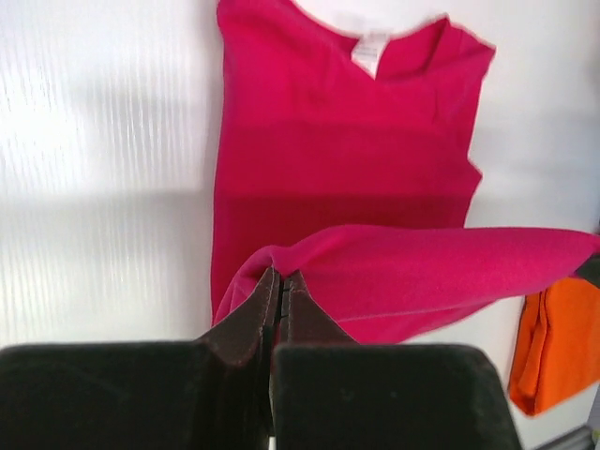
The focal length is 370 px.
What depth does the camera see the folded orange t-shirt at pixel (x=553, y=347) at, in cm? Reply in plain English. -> Relative to the camera, the folded orange t-shirt at pixel (x=553, y=347) sits at a depth of 44.6 centimeters.
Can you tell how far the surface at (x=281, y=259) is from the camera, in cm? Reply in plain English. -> The surface at (x=281, y=259) has a depth from the camera of 14.7 centimeters.
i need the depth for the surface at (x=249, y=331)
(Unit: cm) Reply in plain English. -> The surface at (x=249, y=331) has a depth from the camera of 8.3 centimeters.
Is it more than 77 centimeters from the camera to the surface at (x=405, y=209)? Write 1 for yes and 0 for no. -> 0
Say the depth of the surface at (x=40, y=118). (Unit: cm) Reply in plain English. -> In this image, the depth of the surface at (x=40, y=118) is roughly 19.8 centimeters.
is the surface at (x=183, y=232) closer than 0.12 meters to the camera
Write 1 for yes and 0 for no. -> 0
